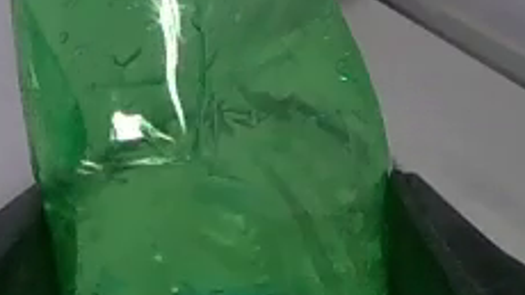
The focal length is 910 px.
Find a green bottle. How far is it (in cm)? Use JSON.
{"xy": [206, 131], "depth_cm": 11.5}
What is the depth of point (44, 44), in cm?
11.9
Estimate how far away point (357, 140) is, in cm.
12.6
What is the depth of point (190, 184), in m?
0.12
